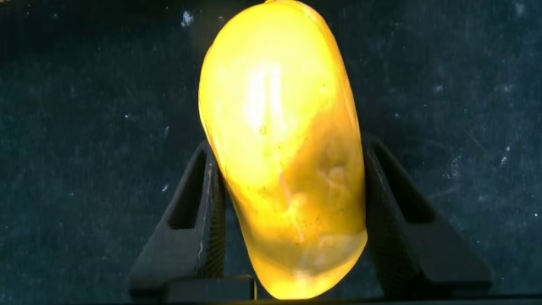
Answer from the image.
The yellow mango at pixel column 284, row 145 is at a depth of 8 centimeters.
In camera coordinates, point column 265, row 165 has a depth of 8 centimeters.
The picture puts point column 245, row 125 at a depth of 8 centimeters.
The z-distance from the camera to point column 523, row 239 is 15 centimeters.
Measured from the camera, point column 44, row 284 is 14 centimeters away.
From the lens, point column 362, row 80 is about 13 centimeters away.
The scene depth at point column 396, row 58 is 13 centimeters.
